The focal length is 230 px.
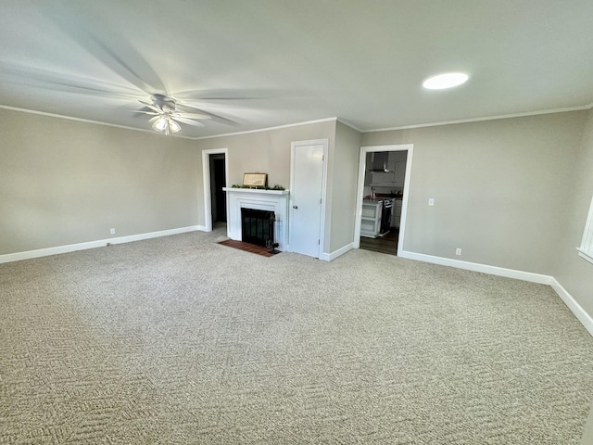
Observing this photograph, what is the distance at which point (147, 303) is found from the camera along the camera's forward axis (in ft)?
8.39

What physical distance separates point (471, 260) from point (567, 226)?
117 centimetres

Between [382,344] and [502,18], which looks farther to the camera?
[382,344]

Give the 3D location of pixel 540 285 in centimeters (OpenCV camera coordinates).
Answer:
(345, 88, 323)

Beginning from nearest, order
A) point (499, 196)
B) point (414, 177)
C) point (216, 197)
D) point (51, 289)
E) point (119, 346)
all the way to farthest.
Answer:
1. point (119, 346)
2. point (51, 289)
3. point (499, 196)
4. point (414, 177)
5. point (216, 197)

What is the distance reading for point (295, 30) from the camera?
152 centimetres

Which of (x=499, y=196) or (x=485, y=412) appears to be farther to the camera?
(x=499, y=196)

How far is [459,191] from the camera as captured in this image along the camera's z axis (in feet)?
12.2

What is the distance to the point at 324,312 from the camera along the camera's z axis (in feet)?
8.12

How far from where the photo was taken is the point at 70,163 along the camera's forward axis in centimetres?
406

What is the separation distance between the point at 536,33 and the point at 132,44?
2808mm

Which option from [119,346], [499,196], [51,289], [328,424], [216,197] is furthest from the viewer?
[216,197]

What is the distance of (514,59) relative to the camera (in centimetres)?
179

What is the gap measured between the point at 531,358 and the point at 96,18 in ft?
13.3

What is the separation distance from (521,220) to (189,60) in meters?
4.59

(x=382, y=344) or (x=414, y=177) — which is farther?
(x=414, y=177)

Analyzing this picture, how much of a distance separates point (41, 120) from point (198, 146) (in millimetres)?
2678

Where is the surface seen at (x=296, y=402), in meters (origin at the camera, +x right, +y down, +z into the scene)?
(0.00, 1.15, 1.46)

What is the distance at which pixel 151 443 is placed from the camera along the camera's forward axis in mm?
1210

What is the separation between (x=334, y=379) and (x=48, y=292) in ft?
11.2

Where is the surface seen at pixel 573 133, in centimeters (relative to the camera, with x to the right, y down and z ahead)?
(356, -114, 295)

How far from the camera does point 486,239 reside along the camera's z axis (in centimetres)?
357

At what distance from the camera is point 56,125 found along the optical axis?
12.6 feet
